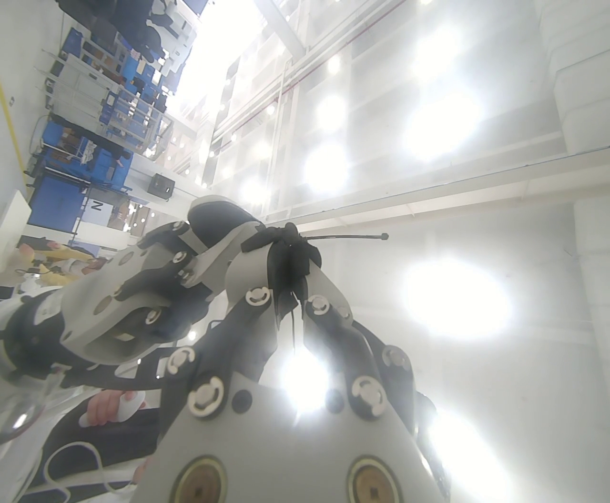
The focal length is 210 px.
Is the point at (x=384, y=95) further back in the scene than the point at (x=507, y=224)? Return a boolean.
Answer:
True
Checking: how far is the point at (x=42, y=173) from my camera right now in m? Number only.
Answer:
4.58
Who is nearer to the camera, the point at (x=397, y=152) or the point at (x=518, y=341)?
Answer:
point at (x=518, y=341)
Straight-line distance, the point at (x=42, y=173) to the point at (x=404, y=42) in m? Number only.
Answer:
9.74
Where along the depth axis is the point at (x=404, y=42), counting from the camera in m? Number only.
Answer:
6.09
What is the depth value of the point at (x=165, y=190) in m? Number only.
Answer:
6.43
